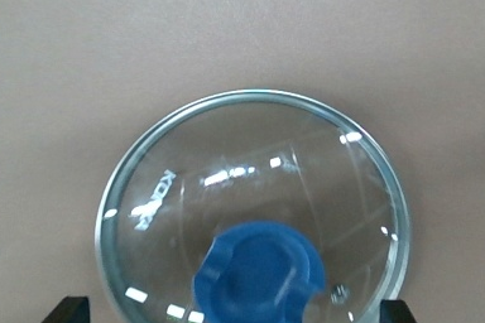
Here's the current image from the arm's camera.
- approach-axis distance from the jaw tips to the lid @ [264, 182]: 10.5 centimetres.
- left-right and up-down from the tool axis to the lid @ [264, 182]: Right 0.8 centimetres, then up 2.1 centimetres.
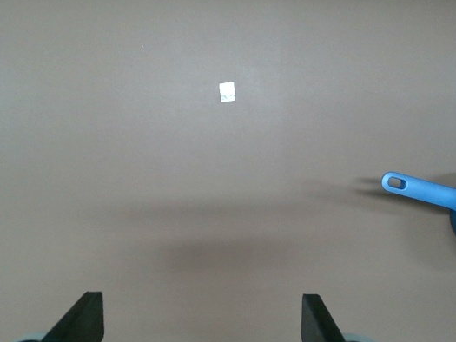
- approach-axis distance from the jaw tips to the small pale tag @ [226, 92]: 41.8 centimetres.
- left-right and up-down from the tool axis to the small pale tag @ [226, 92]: Right 1.2 centimetres, then up 16.2 centimetres.
